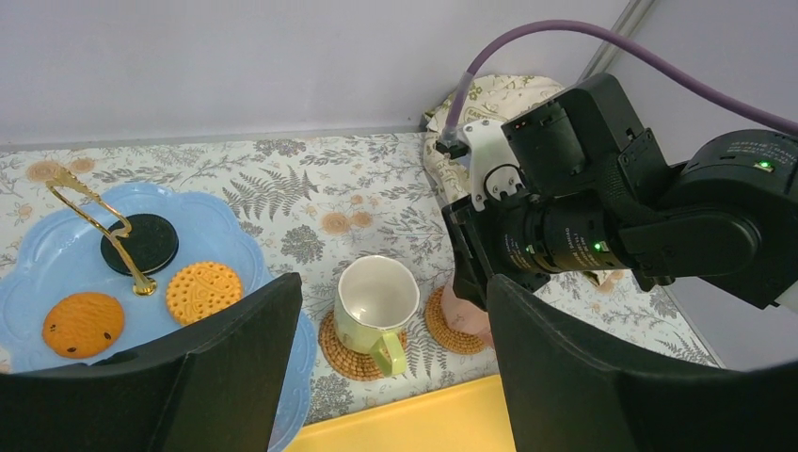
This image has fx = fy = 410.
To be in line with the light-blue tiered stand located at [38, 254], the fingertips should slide 0.235 m left.
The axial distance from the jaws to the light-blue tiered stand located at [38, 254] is 0.074 m.
